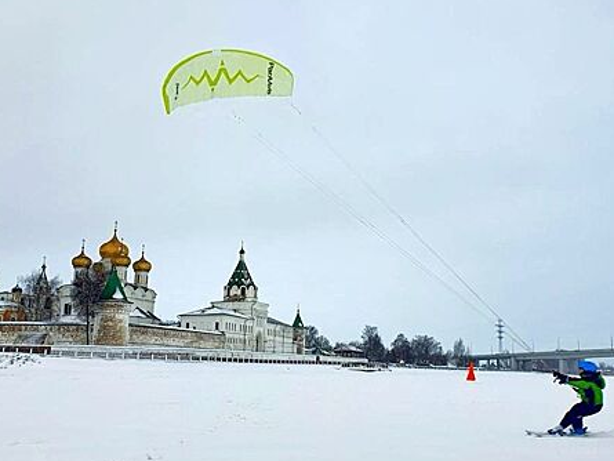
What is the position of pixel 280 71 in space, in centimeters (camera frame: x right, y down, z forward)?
(-65, -401, 1797)

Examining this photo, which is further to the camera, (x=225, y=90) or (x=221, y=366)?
(x=221, y=366)

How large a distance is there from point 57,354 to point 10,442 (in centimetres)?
4438

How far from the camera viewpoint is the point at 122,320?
2572 inches

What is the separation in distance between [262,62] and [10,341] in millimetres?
56922

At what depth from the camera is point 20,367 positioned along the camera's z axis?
2755cm

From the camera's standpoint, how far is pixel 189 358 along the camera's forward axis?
2065 inches

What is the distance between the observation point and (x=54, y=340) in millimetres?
65886

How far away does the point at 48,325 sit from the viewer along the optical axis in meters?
66.8

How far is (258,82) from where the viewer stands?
18099 mm

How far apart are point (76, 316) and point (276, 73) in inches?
2611

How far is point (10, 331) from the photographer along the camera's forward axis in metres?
67.1

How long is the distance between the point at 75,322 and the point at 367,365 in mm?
30824

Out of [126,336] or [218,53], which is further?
[126,336]

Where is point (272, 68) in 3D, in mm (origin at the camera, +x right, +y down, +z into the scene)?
(-859, -4063, 17900)

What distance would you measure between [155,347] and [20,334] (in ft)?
40.0

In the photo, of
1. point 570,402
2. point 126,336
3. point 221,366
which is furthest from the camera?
point 126,336

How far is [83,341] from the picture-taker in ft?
217

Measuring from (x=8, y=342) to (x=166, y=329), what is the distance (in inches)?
558

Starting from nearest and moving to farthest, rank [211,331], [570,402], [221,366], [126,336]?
[570,402]
[221,366]
[126,336]
[211,331]

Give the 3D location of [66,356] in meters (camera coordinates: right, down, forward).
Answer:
(-15.82, 8.32, 47.66)

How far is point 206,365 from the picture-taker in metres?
44.5

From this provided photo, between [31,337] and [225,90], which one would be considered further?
[31,337]
